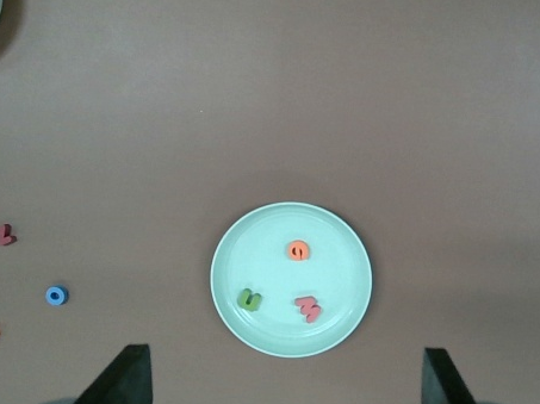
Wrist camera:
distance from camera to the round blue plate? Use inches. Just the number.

23.0

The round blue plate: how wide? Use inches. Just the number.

7.8

